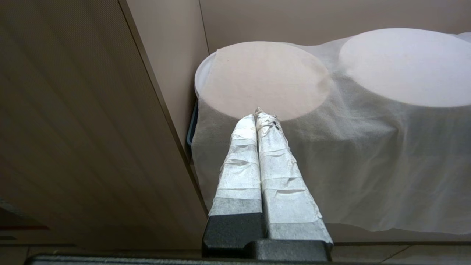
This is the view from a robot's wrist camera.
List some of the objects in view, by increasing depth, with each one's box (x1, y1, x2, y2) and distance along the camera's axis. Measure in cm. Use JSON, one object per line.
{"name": "blue plastic container", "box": [186, 100, 198, 151], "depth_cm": 38.3}
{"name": "white round lid", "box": [339, 28, 471, 107], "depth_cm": 40.5}
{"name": "white round lid", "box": [195, 42, 333, 121], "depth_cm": 41.3}
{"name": "white round lid", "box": [194, 52, 216, 98], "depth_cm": 44.5}

